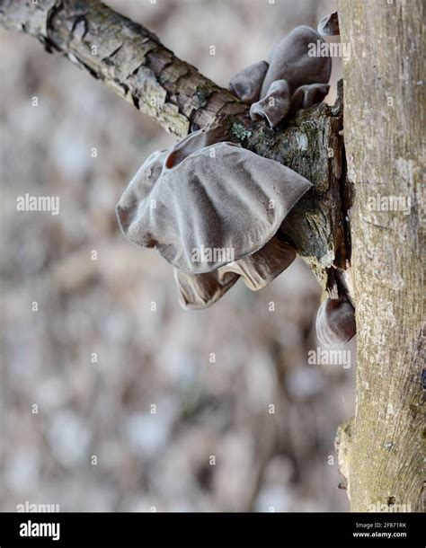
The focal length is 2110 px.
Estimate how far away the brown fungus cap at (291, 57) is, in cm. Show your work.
Endpoints: (294, 28), (293, 92)
Real size ~ 1.8 cm
Apparent size = sqrt((294 - 293)**2 + (92 - 28)**2) = 64 px
Distance from the camera = focal length * real size / apparent size = 2110 * 1.8 / 64 = 59.3 cm
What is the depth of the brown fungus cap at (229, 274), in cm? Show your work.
Endpoints: (178, 292), (297, 254)
Real size ~ 3.5 cm
Apparent size = sqrt((297 - 178)**2 + (292 - 254)**2) = 125 px
Distance from the camera = focal length * real size / apparent size = 2110 * 3.5 / 125 = 59.1 cm
